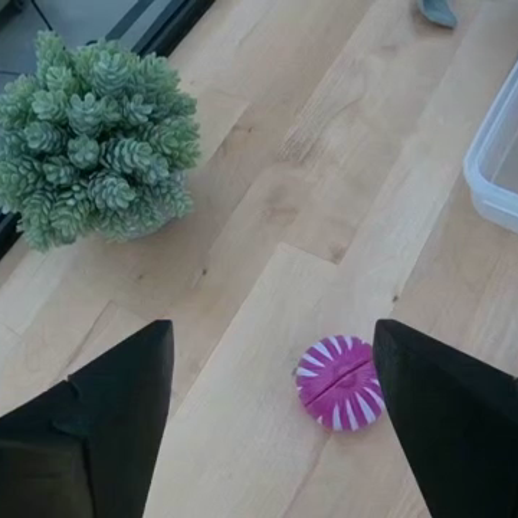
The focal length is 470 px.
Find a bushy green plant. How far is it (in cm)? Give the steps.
Position in the image: (85, 163)
Opposite edges: (83, 48), (83, 235)
Span in pixels = 235 - 48 = 187 px
Real span: about 11.3 cm
Distance = focal length * real span / span in pixels = 470 * 11.3 / 187 = 28.4 cm
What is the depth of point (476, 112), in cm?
36.8
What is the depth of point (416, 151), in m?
0.362
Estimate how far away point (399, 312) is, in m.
0.309
